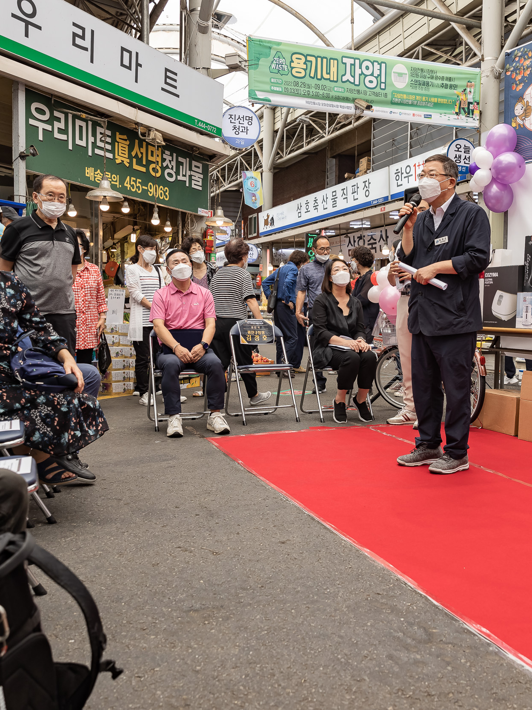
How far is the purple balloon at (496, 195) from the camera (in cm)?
574.6
